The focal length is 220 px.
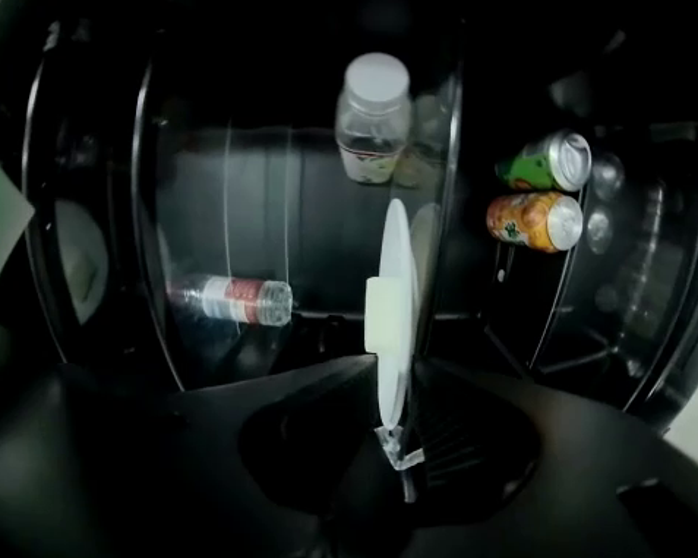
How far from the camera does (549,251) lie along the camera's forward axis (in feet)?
0.548

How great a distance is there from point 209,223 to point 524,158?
0.443 m

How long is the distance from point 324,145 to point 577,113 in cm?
29.2

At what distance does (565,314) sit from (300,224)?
1.234 feet

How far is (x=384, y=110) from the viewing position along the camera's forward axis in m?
0.116

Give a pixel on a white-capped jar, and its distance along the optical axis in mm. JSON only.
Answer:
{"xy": [372, 120], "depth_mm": 129}

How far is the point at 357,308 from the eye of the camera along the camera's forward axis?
351 millimetres

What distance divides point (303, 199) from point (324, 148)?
0.076 m

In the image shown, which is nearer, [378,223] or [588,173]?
[588,173]

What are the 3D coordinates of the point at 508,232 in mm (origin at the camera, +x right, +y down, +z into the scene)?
(186, -52, 213)

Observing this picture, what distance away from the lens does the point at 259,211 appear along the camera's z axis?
31.6 cm

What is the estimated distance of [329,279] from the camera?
337mm

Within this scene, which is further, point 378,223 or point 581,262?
point 378,223

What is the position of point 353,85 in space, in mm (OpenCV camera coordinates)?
(-2, -114, 104)

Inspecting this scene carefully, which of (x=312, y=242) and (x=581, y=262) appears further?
(x=312, y=242)

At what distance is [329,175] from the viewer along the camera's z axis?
285mm

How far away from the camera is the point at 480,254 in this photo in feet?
1.013

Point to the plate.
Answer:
(397, 255)

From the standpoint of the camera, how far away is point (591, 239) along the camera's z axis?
155mm
